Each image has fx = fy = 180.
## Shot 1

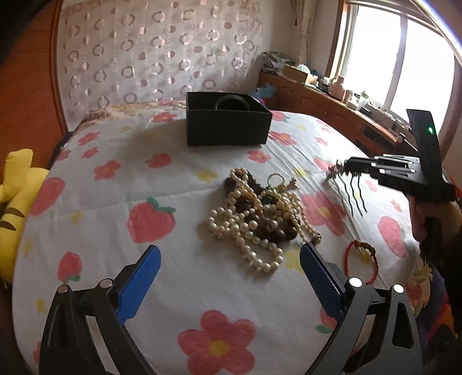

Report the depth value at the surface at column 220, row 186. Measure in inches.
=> Approximately 8.1 inches.
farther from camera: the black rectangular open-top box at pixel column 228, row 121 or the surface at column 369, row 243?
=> The black rectangular open-top box at pixel column 228, row 121 is further.
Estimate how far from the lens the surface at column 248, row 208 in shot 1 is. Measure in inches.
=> It's 6.7 inches away.
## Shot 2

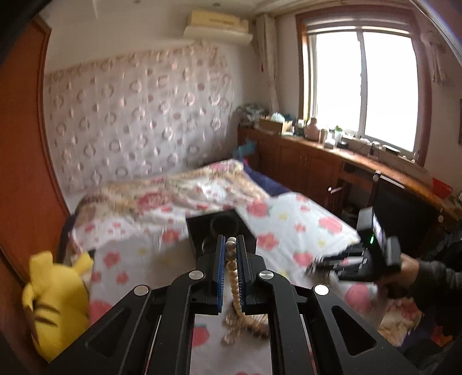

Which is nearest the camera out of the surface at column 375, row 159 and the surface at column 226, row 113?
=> The surface at column 375, row 159 is closest.
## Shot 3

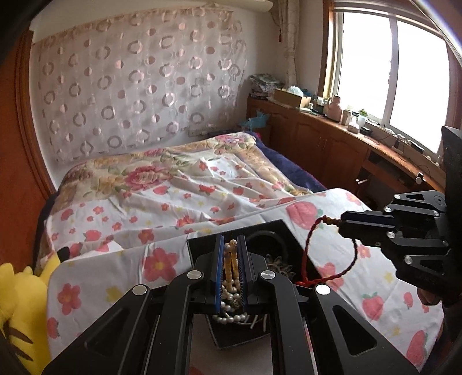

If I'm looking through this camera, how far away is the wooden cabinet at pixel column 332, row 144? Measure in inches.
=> Depth: 48.5 inches.
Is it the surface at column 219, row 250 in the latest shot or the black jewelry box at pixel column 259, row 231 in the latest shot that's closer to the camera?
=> the surface at column 219, row 250 in the latest shot
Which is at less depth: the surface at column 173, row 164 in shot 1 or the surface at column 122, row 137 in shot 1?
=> Looks like the surface at column 173, row 164 in shot 1.
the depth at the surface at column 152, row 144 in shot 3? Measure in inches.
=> 69.7 inches or so.
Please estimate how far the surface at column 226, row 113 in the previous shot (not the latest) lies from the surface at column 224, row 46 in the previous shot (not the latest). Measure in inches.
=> About 38.3 inches, straight-line.
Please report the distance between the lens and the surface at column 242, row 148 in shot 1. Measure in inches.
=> Looks like 10.7 inches.
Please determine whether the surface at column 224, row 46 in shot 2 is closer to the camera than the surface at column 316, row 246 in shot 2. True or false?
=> false
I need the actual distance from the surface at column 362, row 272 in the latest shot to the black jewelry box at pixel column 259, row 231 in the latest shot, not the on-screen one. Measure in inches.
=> approx 8.0 inches
